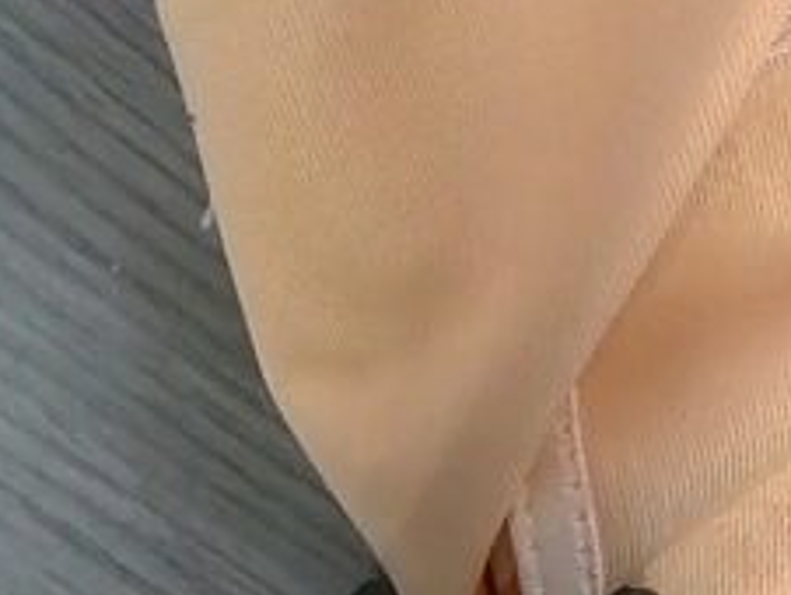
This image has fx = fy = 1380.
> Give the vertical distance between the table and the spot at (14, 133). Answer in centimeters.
It's 0.0cm up.
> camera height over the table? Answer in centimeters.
It's 13.8cm up.
